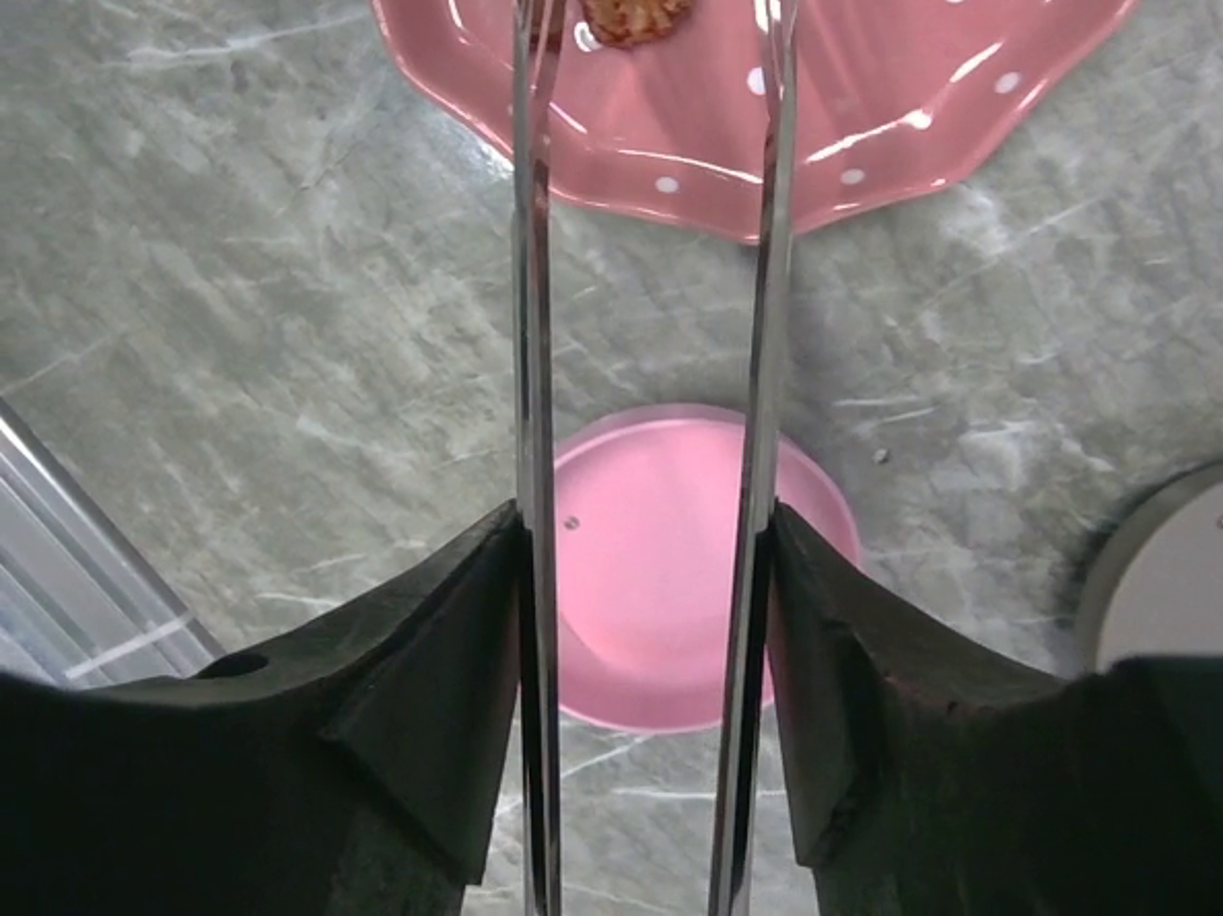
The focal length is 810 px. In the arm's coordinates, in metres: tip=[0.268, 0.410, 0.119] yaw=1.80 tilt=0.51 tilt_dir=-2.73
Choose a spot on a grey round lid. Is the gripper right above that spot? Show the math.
Grey round lid: pixel (1215, 577)
Spot straight below the gripper: (694, 353)
Offset right in the picture ≈ 0.166 m
Offset up in the picture ≈ -0.069 m
Picture right, in the arm's axes = (cos(yaw), sin(yaw)) = (cos(1.80), sin(1.80)) = (-0.227, 0.974)
Picture up, in the arm's axes = (-sin(yaw), cos(yaw)) = (-0.974, -0.227)
Move = offset right · picture right + offset up · picture up = 0.166 · (-0.227, 0.974) + (-0.069) · (-0.974, -0.227) = (0.030, 0.177) m
New position = tip + move = (0.268, 0.410) + (0.030, 0.177) = (0.298, 0.587) m
Distance to move = √(0.030² + 0.177²) = 0.180 m
Lined up (within 0.02 m)? 0.180 ≥ 0.02, so no
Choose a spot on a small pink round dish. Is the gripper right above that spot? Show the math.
Small pink round dish: pixel (643, 548)
Spot straight below the gripper: (694, 353)
Offset right in the picture ≈ -0.016 m
Offset up in the picture ≈ -0.062 m
Picture right, in the arm's axes = (cos(yaw), sin(yaw)) = (cos(1.80), sin(1.80)) = (-0.227, 0.974)
Picture up, in the arm's axes = (-sin(yaw), cos(yaw)) = (-0.974, -0.227)
Move = offset right · picture right + offset up · picture up = -0.016 · (-0.227, 0.974) + (-0.062) · (-0.974, -0.227) = (0.064, -0.002) m
New position = tip + move = (0.268, 0.410) + (0.064, -0.002) = (0.332, 0.408) m
Distance to move = √(0.064² + (-0.002)²) = 0.064 m
Lined up (within 0.02 m)? 0.064 ≥ 0.02, so no
